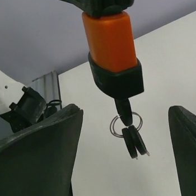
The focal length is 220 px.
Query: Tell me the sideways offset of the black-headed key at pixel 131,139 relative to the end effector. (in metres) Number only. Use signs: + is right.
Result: 0.005
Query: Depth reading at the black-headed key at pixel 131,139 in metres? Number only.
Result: 0.151
